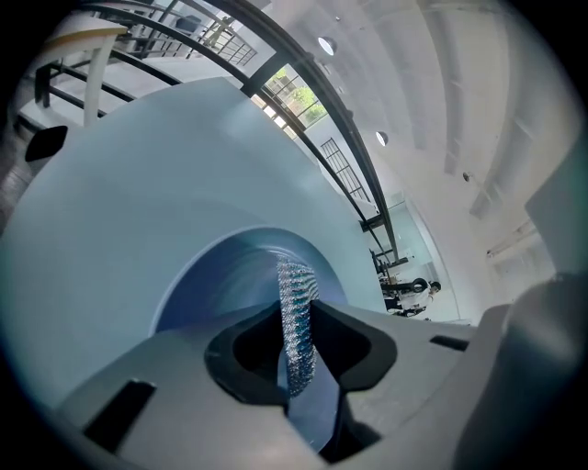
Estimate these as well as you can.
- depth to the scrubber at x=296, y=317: 9 centimetres
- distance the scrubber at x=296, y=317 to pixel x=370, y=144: 681 centimetres
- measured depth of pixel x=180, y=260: 9 centimetres
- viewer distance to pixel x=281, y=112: 48 centimetres
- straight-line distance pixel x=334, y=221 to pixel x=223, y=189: 40 centimetres
